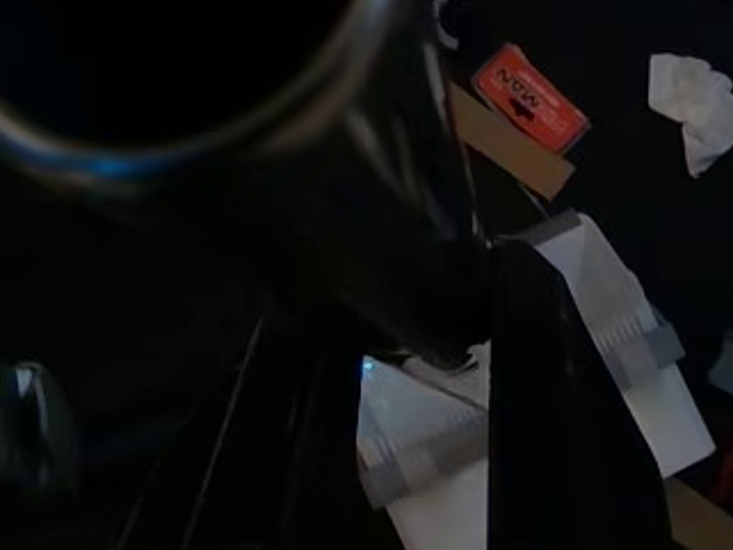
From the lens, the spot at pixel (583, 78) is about 0.63 meters away.
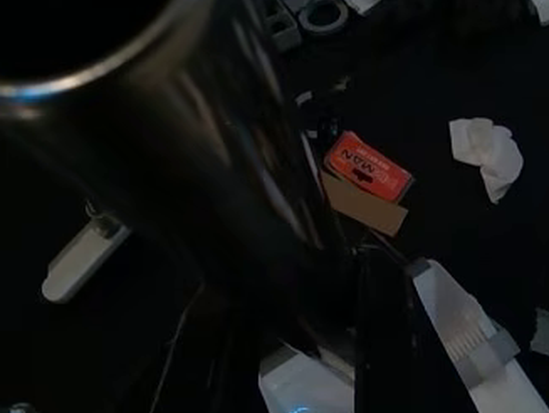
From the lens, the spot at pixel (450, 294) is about 0.58 meters away.
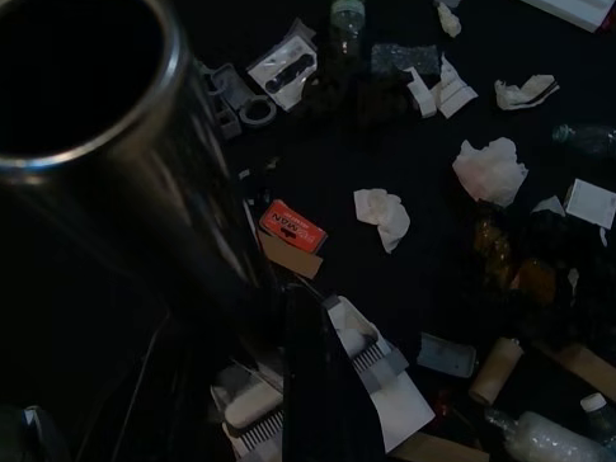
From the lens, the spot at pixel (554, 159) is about 0.69 meters away.
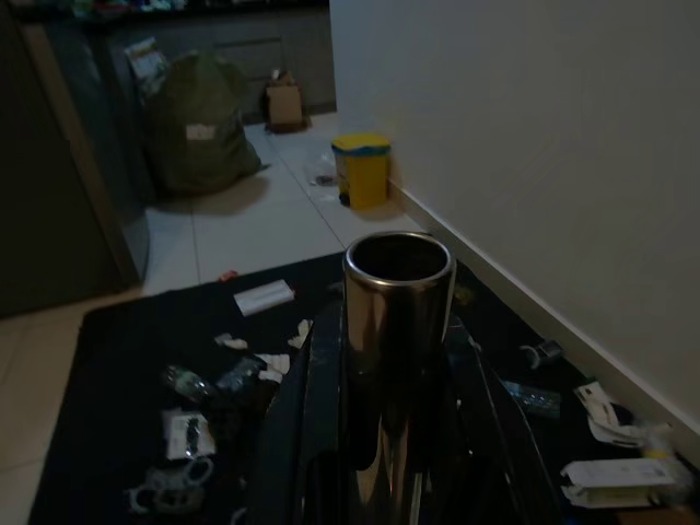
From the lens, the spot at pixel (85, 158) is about 1.07 meters away.
